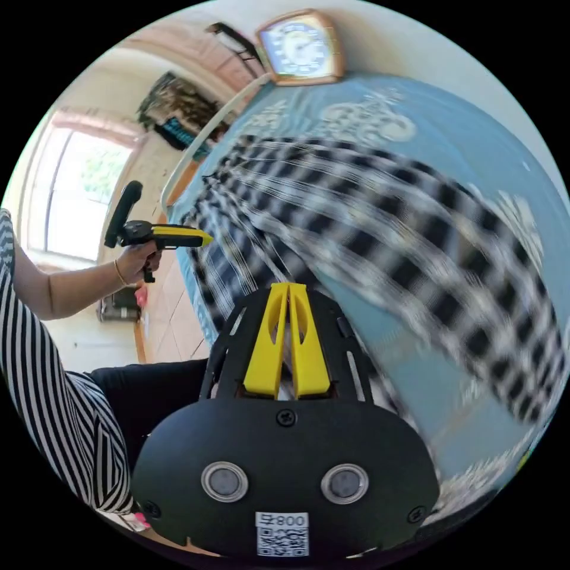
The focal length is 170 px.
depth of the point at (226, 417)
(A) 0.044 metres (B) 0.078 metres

A

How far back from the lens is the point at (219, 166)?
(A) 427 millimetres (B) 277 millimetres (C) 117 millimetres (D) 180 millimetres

B

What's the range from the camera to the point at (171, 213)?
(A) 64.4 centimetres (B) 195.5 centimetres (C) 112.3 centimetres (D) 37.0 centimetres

D

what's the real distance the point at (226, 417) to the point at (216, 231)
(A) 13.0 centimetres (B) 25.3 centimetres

B

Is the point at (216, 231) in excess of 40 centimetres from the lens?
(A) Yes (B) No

B

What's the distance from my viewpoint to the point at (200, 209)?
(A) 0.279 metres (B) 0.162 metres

A

